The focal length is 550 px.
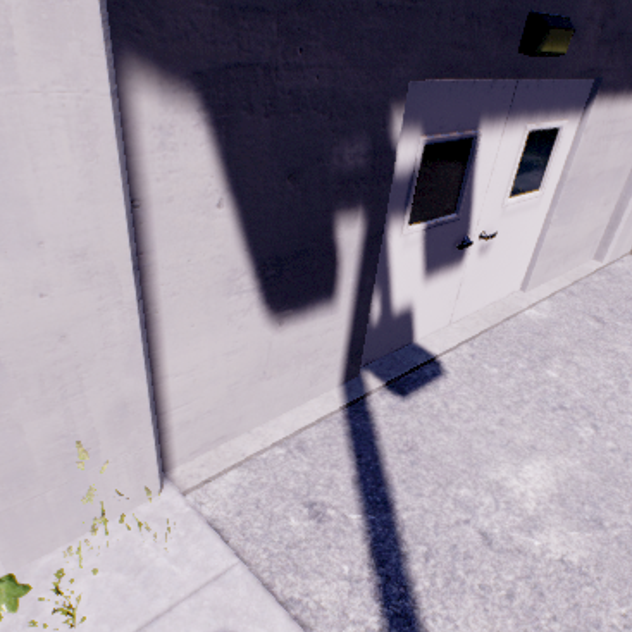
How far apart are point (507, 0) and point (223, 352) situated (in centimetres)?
318

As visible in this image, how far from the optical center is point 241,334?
12.6ft

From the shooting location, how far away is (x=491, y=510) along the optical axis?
3.91 metres

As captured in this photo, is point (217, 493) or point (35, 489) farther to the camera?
point (217, 493)

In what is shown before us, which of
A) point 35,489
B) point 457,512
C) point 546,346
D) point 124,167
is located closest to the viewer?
point 124,167

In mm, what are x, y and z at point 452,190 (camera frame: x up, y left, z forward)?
(1083, -1218, 4855)

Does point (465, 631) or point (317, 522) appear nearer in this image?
point (465, 631)

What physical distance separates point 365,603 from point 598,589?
1636 mm

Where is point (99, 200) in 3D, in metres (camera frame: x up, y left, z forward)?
(0.47, 0.90, 2.59)

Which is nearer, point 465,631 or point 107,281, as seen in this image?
point 107,281

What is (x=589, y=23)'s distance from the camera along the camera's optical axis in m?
4.87

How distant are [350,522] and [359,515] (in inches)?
3.5

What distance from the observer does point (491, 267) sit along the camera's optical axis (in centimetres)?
604

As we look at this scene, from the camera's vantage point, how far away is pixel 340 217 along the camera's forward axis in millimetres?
3933

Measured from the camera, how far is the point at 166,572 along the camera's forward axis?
3234mm

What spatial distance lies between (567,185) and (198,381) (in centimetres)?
476

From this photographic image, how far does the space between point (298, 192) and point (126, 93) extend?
1.17m

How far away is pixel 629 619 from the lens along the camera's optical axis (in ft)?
10.5

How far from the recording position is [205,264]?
11.1 feet

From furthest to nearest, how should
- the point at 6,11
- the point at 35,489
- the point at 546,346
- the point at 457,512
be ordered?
the point at 546,346
the point at 457,512
the point at 35,489
the point at 6,11

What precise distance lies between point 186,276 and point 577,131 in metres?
4.68

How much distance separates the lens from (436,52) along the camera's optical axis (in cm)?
380

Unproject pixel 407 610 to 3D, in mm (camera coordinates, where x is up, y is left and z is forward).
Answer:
(-1844, -571, 3218)
